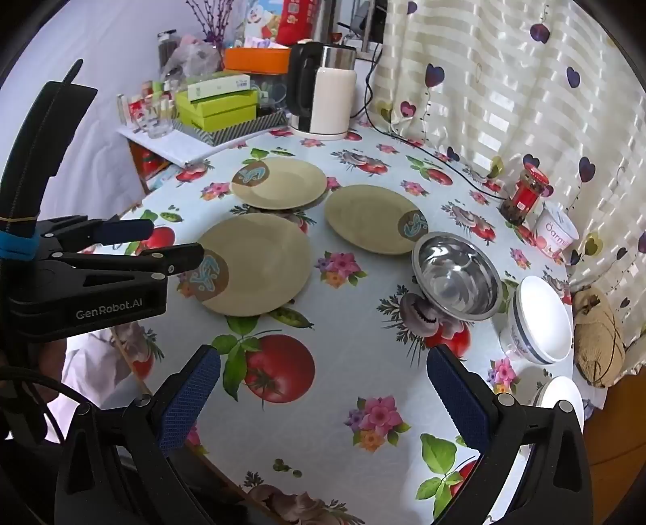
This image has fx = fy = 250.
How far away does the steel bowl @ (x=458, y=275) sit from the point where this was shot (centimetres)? 29.5 centimetres
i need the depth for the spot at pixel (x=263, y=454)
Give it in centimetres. 16.6 centimetres
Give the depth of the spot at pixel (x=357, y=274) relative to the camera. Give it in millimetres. 290 millimetres
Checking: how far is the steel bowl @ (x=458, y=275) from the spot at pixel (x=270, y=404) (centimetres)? 27.3 centimetres
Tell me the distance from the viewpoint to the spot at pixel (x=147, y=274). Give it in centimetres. 9.4 centimetres
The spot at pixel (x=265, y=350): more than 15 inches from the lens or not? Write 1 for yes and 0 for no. 0
